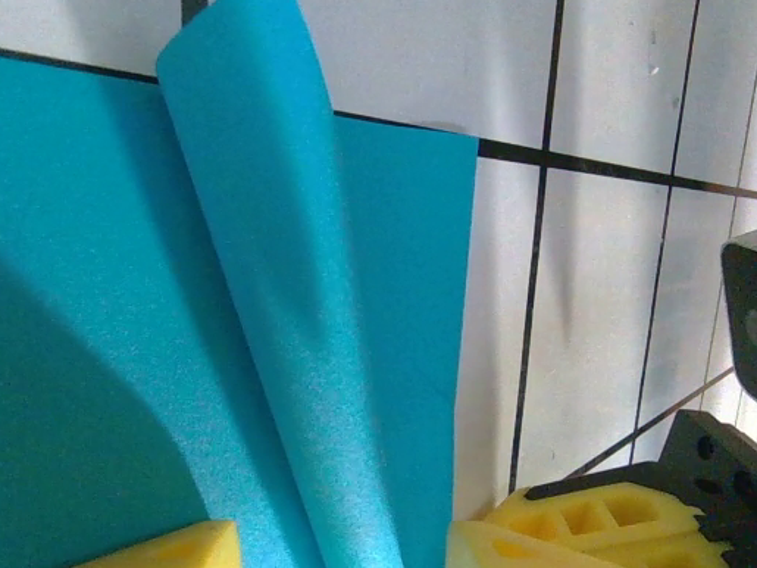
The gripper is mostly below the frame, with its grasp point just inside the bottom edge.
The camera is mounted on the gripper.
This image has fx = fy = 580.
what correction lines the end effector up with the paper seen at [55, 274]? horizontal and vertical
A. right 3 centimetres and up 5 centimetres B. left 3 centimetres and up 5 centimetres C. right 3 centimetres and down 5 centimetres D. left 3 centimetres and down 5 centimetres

B. left 3 centimetres and up 5 centimetres

